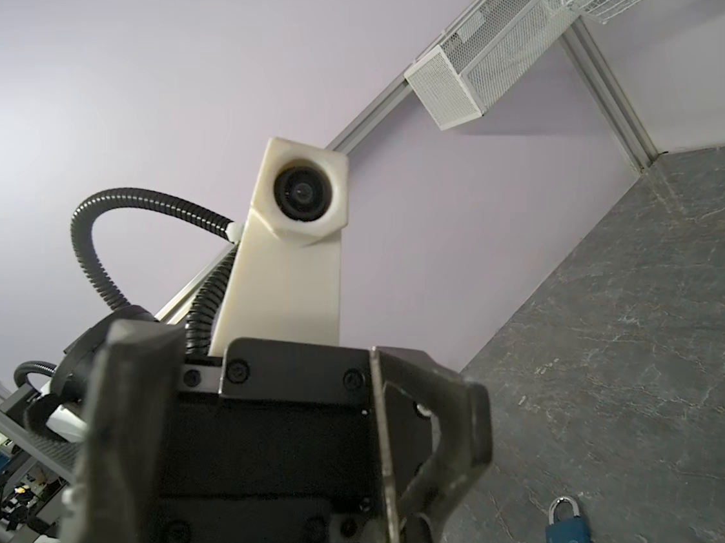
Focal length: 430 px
In this picture, how far from the camera is the surface at (374, 245), in millimeters? Number only. Answer: 721
Estimate the camera's range to the surface at (585, 304). Measure in millimeters. Number only. Answer: 598
Which is closer to where the photo was taken from, the surface at (295, 312) or the surface at (588, 367)? Answer: surface at (295, 312)
When you look at this picture and think about how far things are from the camera, which would you say is nearer, the surface at (526, 128) or the surface at (620, 532)? Answer: surface at (620, 532)
Depth to the surface at (324, 130), please. Measure in millimeters. Number only. Answer: 699
